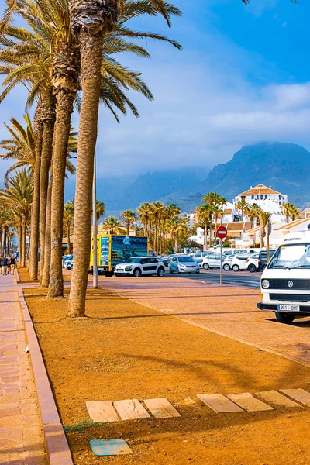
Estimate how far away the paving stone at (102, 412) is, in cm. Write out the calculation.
Endpoints: (87, 411), (116, 411)
Actual span: about 29.6 cm
Span in the image = 116 - 87 = 29 px
Focal length: about 540 px
Depth = focal length * actual span / span in the image = 540 * 29.6 / 29 = 551.2 cm
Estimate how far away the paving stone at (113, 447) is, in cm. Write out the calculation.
Endpoints: (90, 447), (130, 447)
Actual span: about 33.1 cm
Span in the image = 130 - 90 = 40 px
Depth = focal length * actual span / span in the image = 540 * 33.1 / 40 = 446.9 cm
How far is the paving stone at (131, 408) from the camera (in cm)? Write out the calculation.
Endpoints: (113, 402), (150, 417)
Actual span: about 41.0 cm
Span in the image = sqrt((150 - 113)^2 + (417 - 402)^2) = 40 px
Depth = focal length * actual span / span in the image = 540 * 41.0 / 40 = 553.5 cm
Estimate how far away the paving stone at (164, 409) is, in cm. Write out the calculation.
Endpoints: (143, 400), (180, 416)
Actual span: about 41.7 cm
Span in the image = sqrt((180 - 143)^2 + (416 - 400)^2) = 40 px
Depth = focal length * actual span / span in the image = 540 * 41.7 / 40 = 563.0 cm
